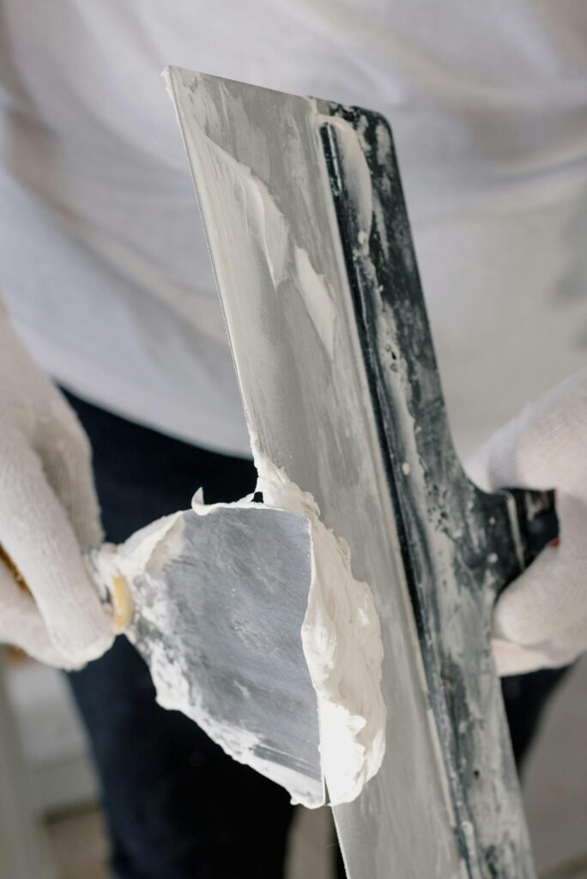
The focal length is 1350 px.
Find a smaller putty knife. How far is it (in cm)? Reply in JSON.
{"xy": [228, 629], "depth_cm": 42.8}
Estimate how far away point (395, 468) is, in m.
0.421
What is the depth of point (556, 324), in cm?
51.8
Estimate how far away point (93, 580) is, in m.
0.461
